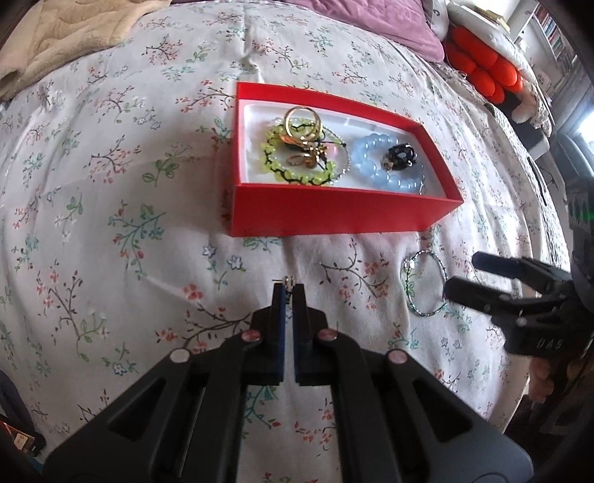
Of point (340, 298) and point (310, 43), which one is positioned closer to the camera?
point (340, 298)

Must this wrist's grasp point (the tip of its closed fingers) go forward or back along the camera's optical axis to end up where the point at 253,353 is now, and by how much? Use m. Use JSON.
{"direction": "back", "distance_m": 0.059}

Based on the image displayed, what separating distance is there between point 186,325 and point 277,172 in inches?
4.04

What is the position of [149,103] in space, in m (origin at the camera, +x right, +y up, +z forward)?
(-0.135, 0.127, 0.166)

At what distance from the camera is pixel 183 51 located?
0.205 m

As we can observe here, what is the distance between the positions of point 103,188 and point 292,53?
0.922ft

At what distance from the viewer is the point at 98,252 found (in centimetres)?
11.6

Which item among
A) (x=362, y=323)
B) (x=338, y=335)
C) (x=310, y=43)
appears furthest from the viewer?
(x=310, y=43)

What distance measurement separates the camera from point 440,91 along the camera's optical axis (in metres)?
0.321

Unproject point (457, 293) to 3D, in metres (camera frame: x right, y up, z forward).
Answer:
(0.118, -0.041, 0.122)

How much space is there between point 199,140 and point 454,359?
0.296 meters

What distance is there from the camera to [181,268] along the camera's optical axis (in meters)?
0.127

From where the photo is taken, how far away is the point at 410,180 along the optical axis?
16.0 centimetres

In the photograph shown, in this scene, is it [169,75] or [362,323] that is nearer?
[362,323]

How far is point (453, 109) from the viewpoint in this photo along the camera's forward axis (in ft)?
1.093

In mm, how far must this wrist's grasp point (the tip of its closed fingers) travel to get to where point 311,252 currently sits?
39

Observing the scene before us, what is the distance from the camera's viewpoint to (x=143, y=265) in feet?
0.397

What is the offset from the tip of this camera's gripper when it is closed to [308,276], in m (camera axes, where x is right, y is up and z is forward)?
(0.015, 0.006, 0.022)

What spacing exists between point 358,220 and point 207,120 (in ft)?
0.489

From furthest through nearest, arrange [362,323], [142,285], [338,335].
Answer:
[362,323], [142,285], [338,335]

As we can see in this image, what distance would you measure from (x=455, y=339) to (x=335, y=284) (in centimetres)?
14.1

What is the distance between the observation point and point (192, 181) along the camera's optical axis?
0.487 feet

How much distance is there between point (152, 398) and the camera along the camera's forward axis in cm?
4.8

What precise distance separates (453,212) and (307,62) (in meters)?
0.266

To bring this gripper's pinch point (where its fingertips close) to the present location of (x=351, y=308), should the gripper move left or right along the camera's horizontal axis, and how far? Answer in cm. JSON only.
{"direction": "right", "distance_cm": 4.5}

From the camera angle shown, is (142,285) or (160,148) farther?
(160,148)

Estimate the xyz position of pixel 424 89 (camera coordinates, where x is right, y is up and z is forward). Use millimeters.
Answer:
(261, 274, 313)
